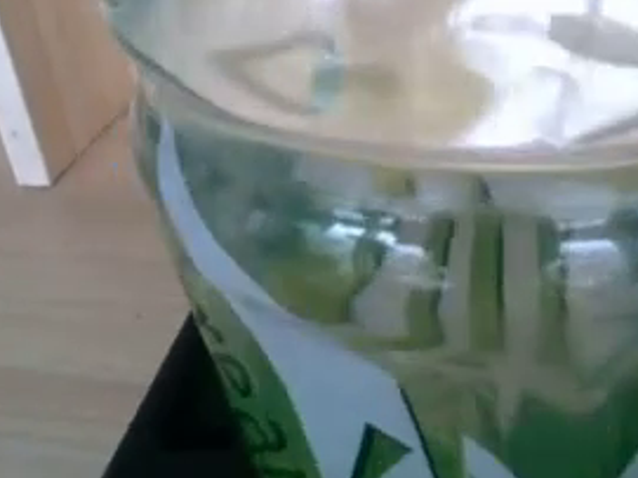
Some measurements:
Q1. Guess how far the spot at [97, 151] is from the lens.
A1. 37.5 centimeters

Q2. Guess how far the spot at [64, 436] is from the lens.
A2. 23.2 centimeters

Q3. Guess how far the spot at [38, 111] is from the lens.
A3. 34.7 centimeters

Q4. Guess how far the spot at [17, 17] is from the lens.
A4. 33.0 centimeters

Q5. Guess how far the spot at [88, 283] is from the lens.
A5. 29.0 centimeters

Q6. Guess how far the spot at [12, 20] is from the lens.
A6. 32.7 centimeters

